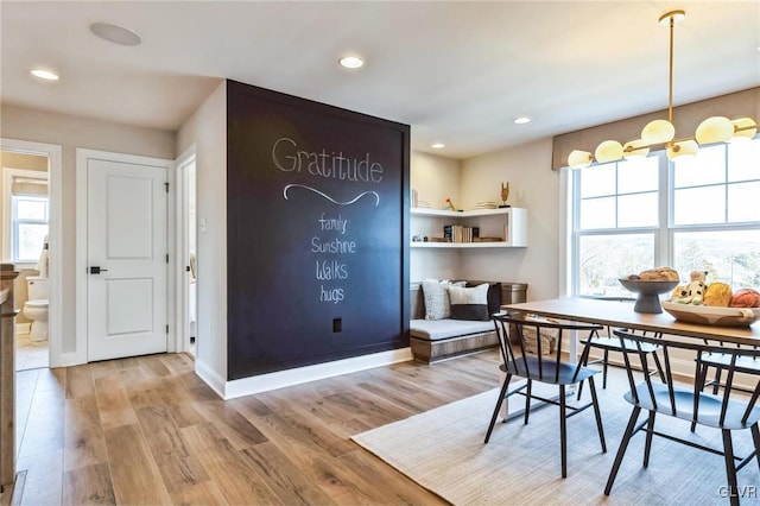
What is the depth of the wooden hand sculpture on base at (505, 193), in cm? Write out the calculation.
Endpoints: (505, 181), (504, 207)
Real size ≈ 32.0 cm
Size in the image = sqrt((505 - 504)^2 + (207 - 181)^2) = 26 px
Focal length ≈ 410 px
Distance from the camera = focal length * real size / size in the image = 410 * 32.0 / 26 = 504.6 cm
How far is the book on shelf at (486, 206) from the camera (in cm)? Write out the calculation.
Endpoints: (474, 205), (498, 204)
Real size ≈ 29.6 cm
Size in the image = sqrt((498 - 474)^2 + (205 - 204)^2) = 24 px
Distance from the camera = focal length * real size / size in the image = 410 * 29.6 / 24 = 505.7 cm
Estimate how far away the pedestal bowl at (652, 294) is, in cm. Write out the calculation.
Endpoints: (619, 279), (678, 282)
Real size ≈ 33.0 cm
Size in the image = sqrt((678 - 619)^2 + (282 - 279)^2) = 59 px
Distance from the camera = focal length * real size / size in the image = 410 * 33.0 / 59 = 229.3 cm
